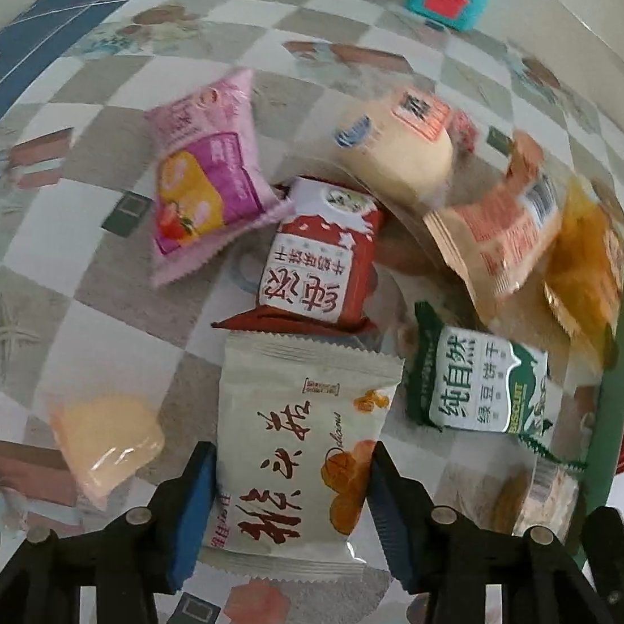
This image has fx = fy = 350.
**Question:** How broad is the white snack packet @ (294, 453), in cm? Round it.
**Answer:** 5 centimetres, roughly.

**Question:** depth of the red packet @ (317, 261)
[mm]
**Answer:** Roughly 127 millimetres from the viewpoint.

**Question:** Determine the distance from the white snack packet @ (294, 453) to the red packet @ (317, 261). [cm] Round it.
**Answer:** Estimated: 7 centimetres.

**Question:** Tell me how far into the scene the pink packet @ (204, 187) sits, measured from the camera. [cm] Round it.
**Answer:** 12 centimetres or so.

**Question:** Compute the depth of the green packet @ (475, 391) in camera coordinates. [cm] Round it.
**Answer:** 13 centimetres, roughly.

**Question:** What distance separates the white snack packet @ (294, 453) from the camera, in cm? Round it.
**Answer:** That's 11 centimetres.

